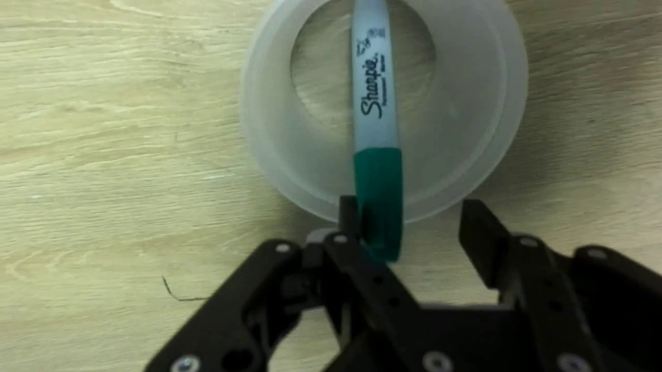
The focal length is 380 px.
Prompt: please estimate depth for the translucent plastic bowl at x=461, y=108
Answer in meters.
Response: Roughly 0.190 meters

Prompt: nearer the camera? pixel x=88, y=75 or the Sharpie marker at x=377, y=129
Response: The Sharpie marker at x=377, y=129

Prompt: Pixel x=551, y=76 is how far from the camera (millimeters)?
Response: Roughly 227 millimeters

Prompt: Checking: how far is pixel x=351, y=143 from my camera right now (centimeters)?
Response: Roughly 23.6 centimeters

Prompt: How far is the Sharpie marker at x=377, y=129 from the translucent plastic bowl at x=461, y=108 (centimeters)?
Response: Roughly 4.8 centimeters

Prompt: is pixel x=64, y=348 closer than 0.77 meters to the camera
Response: Yes

